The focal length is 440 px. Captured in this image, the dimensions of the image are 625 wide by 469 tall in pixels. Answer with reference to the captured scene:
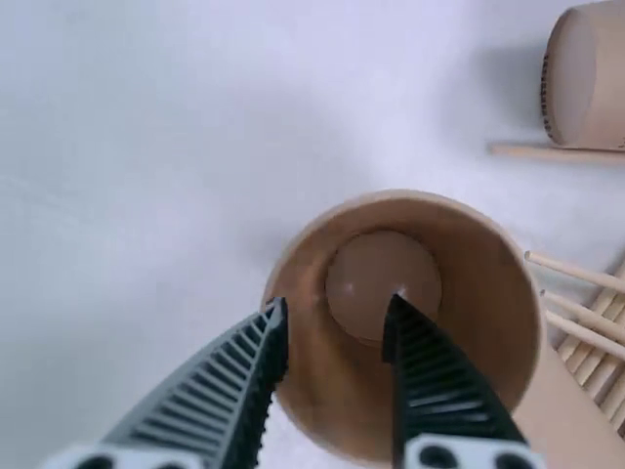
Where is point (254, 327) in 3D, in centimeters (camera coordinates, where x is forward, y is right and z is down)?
(12.1, -1.3, 2.7)

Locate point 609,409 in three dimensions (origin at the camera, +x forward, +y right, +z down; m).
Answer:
(0.185, 0.129, 0.076)

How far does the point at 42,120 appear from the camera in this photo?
0.187 m

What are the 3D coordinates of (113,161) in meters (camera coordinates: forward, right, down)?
(0.189, -0.080, -0.029)

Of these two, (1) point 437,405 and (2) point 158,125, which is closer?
(1) point 437,405

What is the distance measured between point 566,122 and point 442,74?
50 millimetres

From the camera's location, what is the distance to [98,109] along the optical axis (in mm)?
186

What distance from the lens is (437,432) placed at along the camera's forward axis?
0.085m

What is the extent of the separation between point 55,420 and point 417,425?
185 millimetres

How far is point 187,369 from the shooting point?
0.103 m

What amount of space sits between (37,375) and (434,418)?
0.186 meters

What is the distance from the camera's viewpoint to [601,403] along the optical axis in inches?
7.49

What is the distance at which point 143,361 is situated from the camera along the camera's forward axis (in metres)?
0.199

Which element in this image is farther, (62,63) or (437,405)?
(62,63)

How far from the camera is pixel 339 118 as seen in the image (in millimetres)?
185

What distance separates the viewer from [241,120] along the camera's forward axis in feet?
0.610

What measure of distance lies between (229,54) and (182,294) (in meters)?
0.104

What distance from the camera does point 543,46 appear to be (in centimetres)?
18.1

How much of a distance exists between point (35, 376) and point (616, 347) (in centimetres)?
25.1

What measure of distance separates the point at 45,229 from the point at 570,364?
0.232 meters

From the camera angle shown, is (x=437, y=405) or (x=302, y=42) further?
(x=302, y=42)
